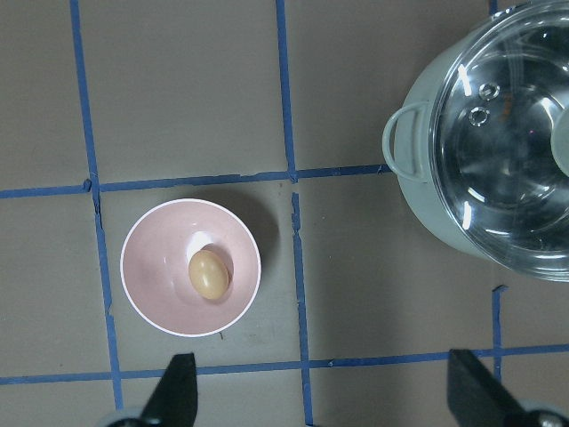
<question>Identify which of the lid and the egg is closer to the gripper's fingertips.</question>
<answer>the egg</answer>
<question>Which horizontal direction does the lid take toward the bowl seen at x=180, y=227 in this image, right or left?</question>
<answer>left</answer>
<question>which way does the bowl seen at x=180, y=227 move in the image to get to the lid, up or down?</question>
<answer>up</answer>
